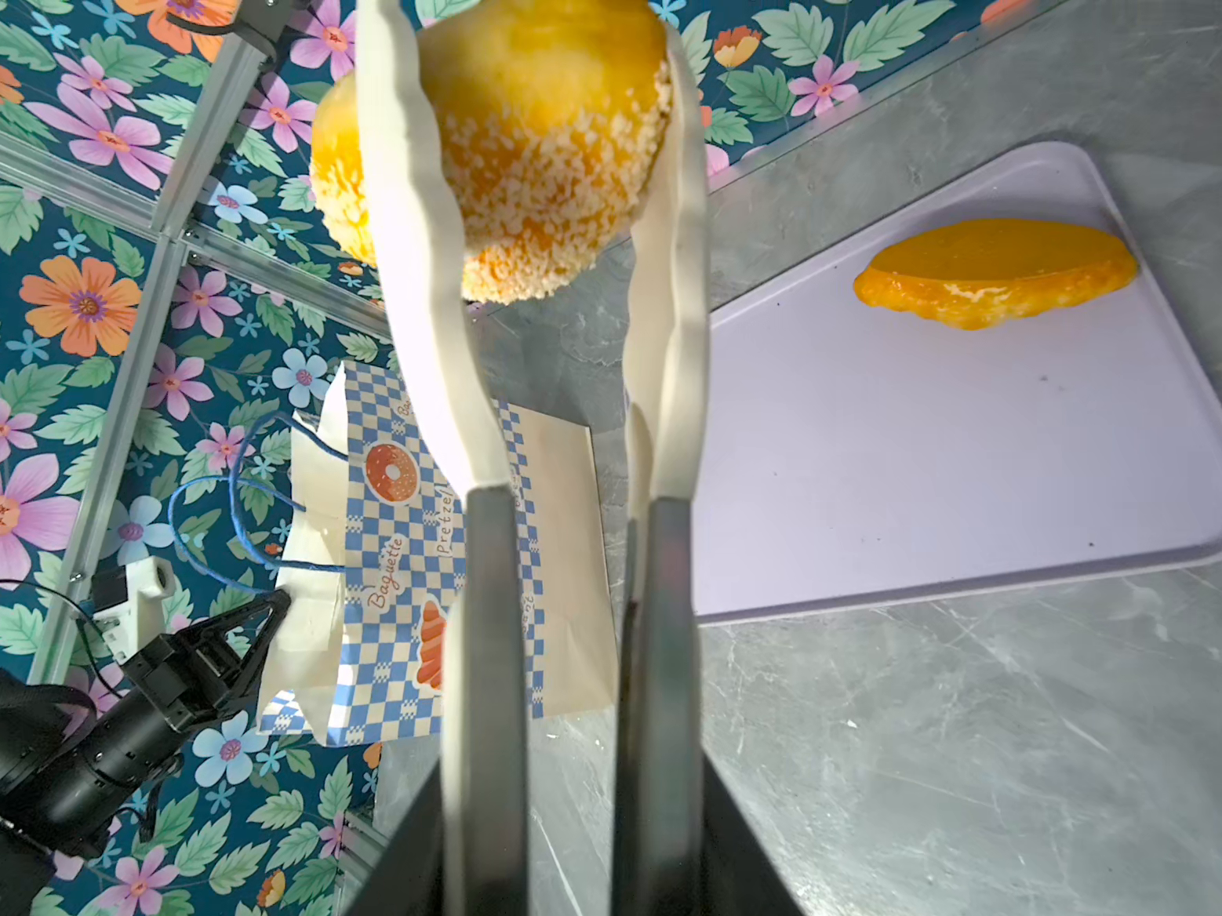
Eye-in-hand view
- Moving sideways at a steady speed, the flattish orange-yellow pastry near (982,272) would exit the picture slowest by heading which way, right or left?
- left
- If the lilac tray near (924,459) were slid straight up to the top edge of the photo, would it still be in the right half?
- yes
